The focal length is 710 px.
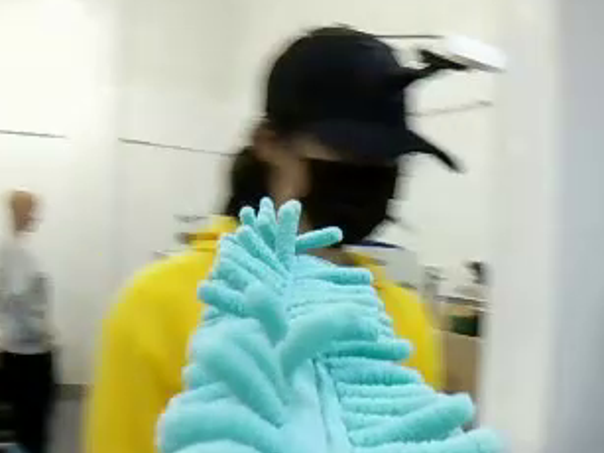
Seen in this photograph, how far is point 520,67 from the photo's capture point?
2.114 meters

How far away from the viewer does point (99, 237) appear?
612.8 cm

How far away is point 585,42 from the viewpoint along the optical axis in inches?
84.31

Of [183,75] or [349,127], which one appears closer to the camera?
[349,127]

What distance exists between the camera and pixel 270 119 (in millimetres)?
648

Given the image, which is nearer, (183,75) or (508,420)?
(508,420)

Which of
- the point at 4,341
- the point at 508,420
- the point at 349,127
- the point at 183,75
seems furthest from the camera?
the point at 183,75

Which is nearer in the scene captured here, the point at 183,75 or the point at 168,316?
the point at 168,316

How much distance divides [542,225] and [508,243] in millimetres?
137

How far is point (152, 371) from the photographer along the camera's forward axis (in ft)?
2.152

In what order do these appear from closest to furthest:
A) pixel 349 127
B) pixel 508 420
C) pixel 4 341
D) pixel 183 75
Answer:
pixel 349 127
pixel 508 420
pixel 4 341
pixel 183 75

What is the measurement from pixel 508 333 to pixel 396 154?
166.0 cm

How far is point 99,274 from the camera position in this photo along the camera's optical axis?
6122mm

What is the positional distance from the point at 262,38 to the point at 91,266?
2467 mm

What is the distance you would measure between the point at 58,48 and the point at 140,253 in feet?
6.550

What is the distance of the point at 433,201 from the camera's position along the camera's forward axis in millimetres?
4348

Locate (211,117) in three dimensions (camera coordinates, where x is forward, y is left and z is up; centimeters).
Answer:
(663.3, 84.0, 104.6)

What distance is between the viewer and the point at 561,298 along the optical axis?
202.4 centimetres

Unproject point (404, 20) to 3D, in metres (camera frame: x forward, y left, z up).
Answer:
(4.491, -0.662, 1.352)

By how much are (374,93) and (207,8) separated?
6392 mm

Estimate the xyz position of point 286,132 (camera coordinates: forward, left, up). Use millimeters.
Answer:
(632, 14, 84)

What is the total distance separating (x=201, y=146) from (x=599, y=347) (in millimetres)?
4976

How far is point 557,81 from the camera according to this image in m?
2.042
